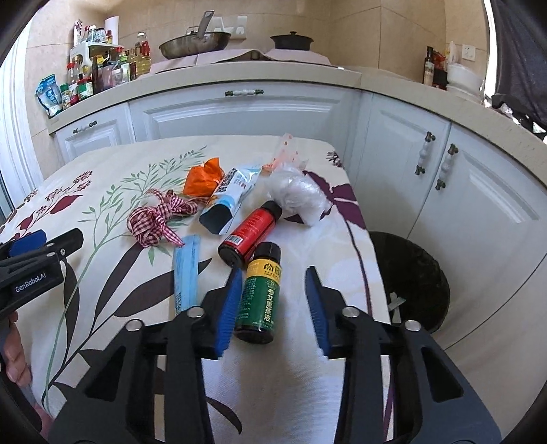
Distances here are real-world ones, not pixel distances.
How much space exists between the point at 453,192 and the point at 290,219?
421 mm

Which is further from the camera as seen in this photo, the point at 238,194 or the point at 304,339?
the point at 238,194

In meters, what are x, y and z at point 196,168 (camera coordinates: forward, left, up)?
(0.202, 0.080, 0.053)

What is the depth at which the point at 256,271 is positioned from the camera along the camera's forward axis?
0.128 meters

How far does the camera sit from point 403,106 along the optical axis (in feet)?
1.451

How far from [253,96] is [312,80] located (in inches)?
7.76

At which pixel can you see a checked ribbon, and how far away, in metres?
[156,219], 0.163 metres

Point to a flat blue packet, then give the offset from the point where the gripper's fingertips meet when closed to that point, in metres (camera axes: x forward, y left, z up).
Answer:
(186,270), offset (0.006, 0.062, 0.002)

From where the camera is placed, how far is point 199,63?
0.507m

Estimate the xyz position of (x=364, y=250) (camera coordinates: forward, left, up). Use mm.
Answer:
(170, -78, -26)

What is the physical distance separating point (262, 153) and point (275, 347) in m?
0.295

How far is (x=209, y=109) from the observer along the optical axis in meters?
0.577

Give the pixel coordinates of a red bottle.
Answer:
(251,229)

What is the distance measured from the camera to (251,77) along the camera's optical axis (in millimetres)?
523

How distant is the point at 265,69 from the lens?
515mm

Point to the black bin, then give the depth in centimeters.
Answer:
[410, 277], 42.7 centimeters

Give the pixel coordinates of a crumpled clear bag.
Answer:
(297, 195)

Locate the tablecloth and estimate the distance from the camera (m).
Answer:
(144, 283), 0.137 m

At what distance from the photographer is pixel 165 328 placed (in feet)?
0.224

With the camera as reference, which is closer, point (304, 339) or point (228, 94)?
point (304, 339)

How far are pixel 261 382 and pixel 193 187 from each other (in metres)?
0.183

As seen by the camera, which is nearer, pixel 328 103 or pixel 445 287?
pixel 445 287

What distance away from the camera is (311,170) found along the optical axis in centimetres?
28.9
